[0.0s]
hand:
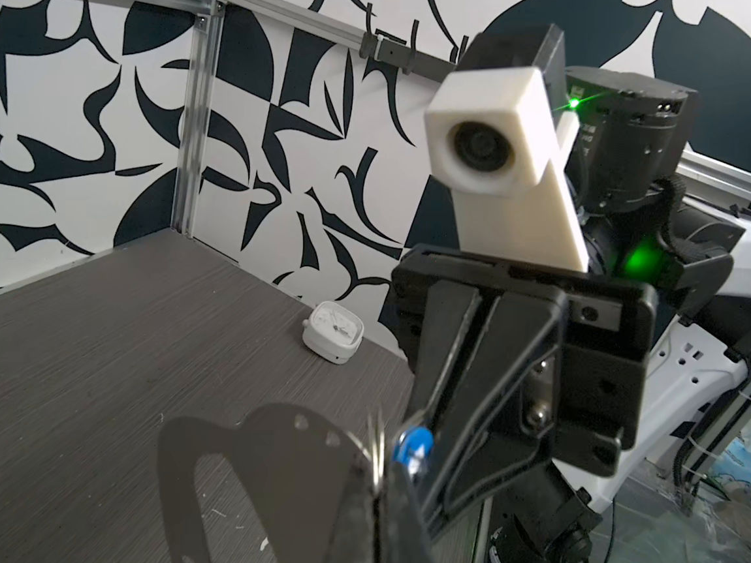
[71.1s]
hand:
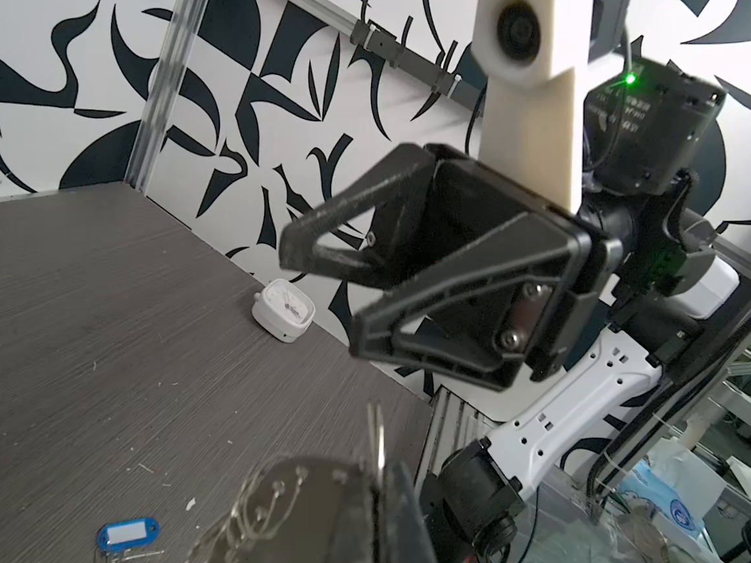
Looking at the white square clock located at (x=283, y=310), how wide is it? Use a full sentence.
The real-world width of the white square clock located at (x=283, y=310) is close to 9.4 cm.

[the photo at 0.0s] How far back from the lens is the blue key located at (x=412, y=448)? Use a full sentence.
The blue key located at (x=412, y=448) sits 12.5 cm from the camera.

